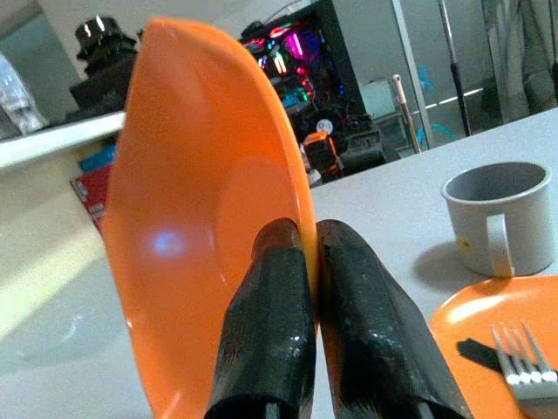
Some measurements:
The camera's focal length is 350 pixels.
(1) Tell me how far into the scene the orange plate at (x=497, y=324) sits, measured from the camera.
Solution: 10.0 in
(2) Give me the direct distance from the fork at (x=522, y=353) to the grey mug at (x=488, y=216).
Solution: 4.4 in
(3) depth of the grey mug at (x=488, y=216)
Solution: 11.5 in
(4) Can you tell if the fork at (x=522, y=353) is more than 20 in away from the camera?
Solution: nope
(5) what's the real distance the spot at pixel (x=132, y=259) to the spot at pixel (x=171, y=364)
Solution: 2.6 in
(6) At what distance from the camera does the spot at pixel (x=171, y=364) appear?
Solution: 7.6 in
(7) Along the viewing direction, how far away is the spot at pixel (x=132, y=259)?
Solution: 8.5 in
